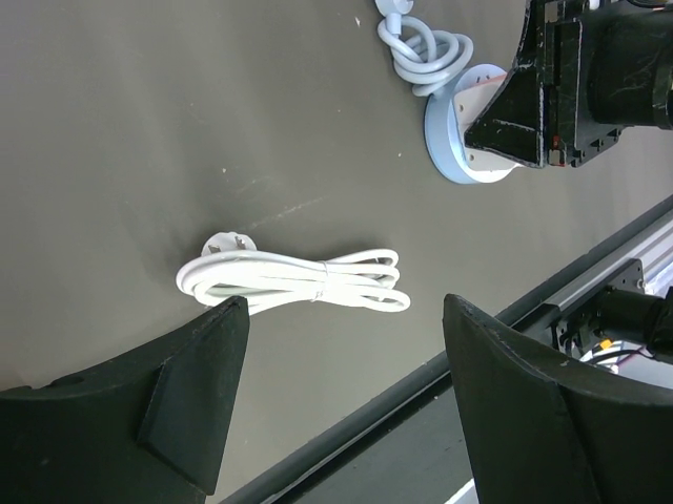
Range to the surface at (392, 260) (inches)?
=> About 13.5 in.
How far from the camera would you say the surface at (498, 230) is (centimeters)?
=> About 42.5 cm.
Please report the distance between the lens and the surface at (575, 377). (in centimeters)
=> About 7.5 cm.
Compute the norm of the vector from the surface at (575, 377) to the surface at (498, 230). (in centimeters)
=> About 37.2 cm.
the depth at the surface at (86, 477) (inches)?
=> About 2.4 in.
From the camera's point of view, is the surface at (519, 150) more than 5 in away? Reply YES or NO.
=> YES.
